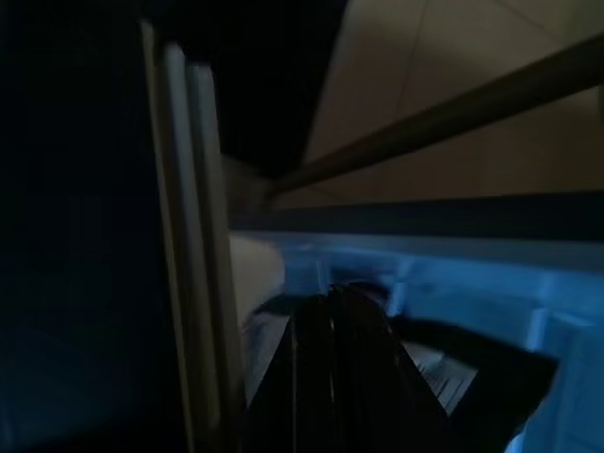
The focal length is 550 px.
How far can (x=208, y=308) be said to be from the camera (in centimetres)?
8.1

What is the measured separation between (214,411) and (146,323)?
15 millimetres

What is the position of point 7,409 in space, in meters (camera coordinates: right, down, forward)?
(-0.038, 0.023, 0.069)

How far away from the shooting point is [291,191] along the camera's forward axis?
0.90 metres

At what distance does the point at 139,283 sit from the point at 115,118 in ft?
0.08

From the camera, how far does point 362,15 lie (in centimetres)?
99.3

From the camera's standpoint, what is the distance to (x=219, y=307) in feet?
0.27

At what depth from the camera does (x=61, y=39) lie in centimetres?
7.0

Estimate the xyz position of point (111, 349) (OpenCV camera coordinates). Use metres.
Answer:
(-0.025, 0.016, 0.072)

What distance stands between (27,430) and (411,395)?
0.05m

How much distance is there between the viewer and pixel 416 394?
7.3cm

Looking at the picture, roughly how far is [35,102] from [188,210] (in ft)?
0.08

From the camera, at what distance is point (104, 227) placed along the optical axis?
2.99 inches

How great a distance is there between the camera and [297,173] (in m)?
0.86

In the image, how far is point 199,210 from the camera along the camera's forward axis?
0.08 m

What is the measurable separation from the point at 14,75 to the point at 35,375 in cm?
3.9

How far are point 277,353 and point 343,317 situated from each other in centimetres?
1.2

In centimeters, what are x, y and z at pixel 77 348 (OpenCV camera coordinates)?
(-2.9, 1.6, 7.0)
